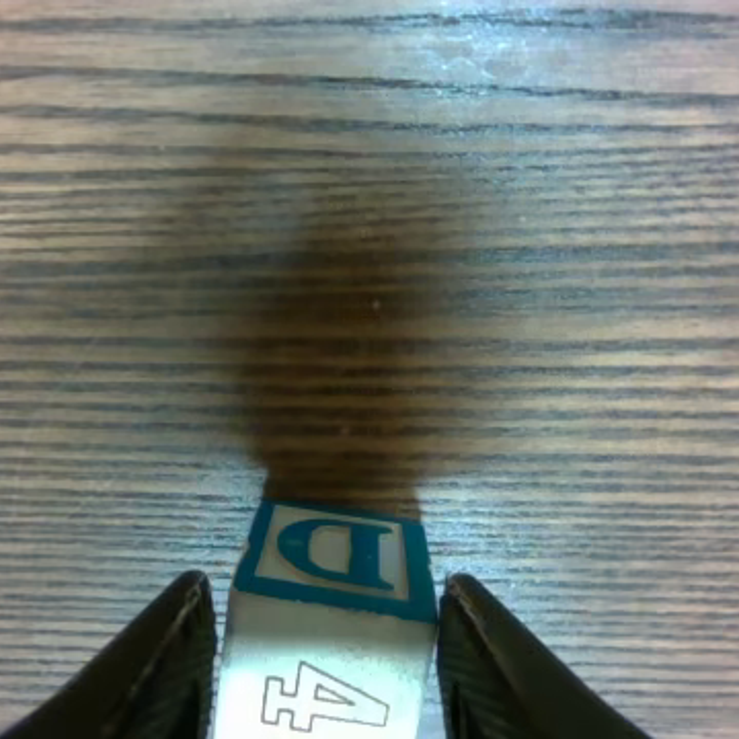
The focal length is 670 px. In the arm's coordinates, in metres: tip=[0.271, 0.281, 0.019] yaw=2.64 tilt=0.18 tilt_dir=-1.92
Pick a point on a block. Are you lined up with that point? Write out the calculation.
Block: at (331, 629)
Spot straight below the gripper: (321, 611)
Gap right in the image ≈ 0.002 m
Gap up in the image ≈ 0.001 m
Image right, in the arm's axes = (cos(yaw), sin(yaw)) = (cos(2.64), sin(2.64)) = (-0.877, 0.481)
Image up, in the arm's axes = (-sin(yaw), cos(yaw)) = (-0.481, -0.877)
Move = gap right · image right + gap up · image up = 0.002 · (-0.877, 0.481) + 0.001 · (-0.481, -0.877) = (-0.002, 0.000) m
New position = tip + move = (0.271, 0.281) + (-0.002, 0.000) = (0.269, 0.281) m
Length of the move = √((-0.002)² + 0.000²) = 0.002 m
Lined up (within 0.02 m)? 0.002 < 0.02, so yes
